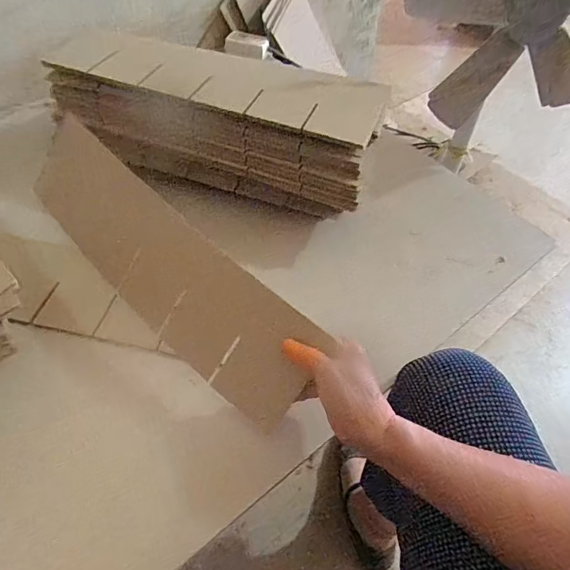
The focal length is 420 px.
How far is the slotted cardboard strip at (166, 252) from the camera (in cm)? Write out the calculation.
Edge pixels: (42, 168), (307, 394)
Real size ≈ 37.2 cm
Apparent size = √((307 − 42)² + (394 − 168)²) = 348 px
Depth = focal length × real size / apparent size = 420 × 37.2 / 348 = 44.9 cm
